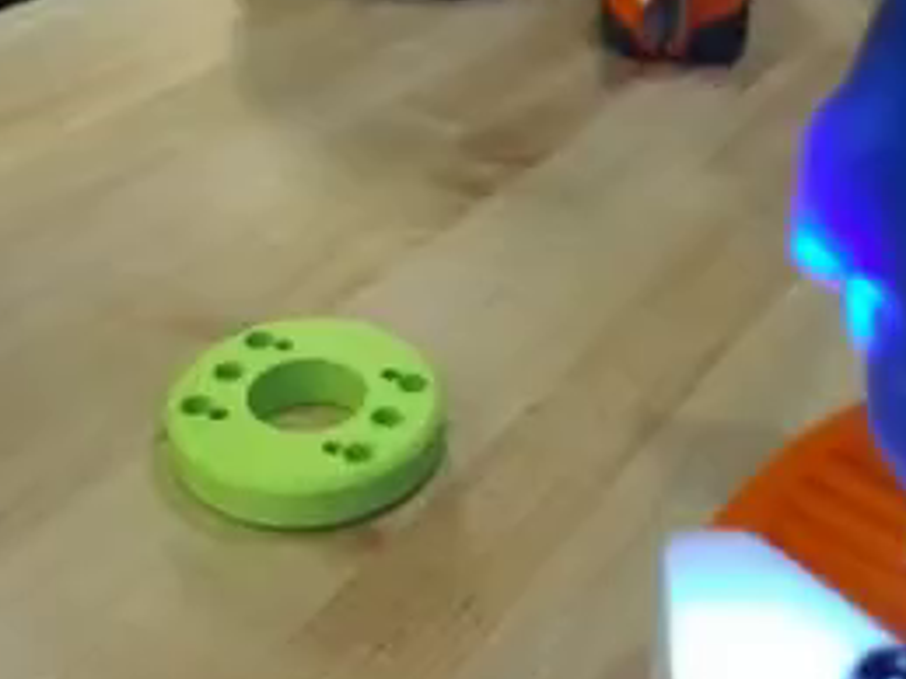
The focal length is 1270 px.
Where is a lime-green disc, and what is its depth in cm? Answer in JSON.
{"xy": [309, 400], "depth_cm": 43.6}
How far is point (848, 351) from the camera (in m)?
0.495
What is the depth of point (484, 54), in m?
0.689
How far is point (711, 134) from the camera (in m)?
0.635
